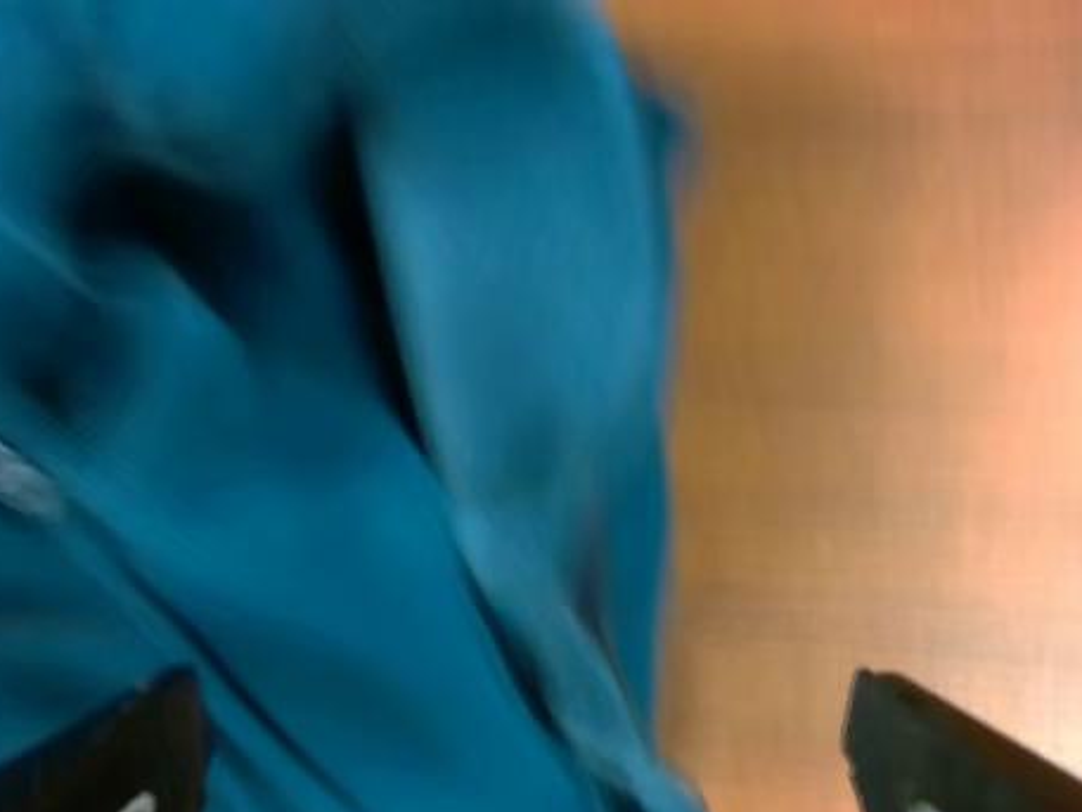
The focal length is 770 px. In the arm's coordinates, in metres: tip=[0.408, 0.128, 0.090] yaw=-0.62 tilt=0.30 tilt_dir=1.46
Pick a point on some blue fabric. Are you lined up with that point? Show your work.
Blue fabric: at (353, 462)
Spot straight below the gripper: (601, 506)
Gap right in the picture ≈ -0.060 m
Gap up in the picture ≈ 0.009 m
Picture right, in the arm's axes = (cos(yaw), sin(yaw)) = (cos(-0.62), sin(-0.62)) = (0.814, -0.581)
Picture up, in the arm's axes = (-sin(yaw), cos(yaw)) = (0.581, 0.814)
Move = gap right · picture right + gap up · picture up = -0.060 · (0.814, -0.581) + 0.009 · (0.581, 0.814) = (-0.044, 0.042) m
New position = tip + move = (0.408, 0.128) + (-0.044, 0.042) = (0.364, 0.170) m
Distance to move = √((-0.044)² + 0.042²) = 0.061 m
Lined up (within 0.02 m)? 0.061 ≥ 0.02, so no
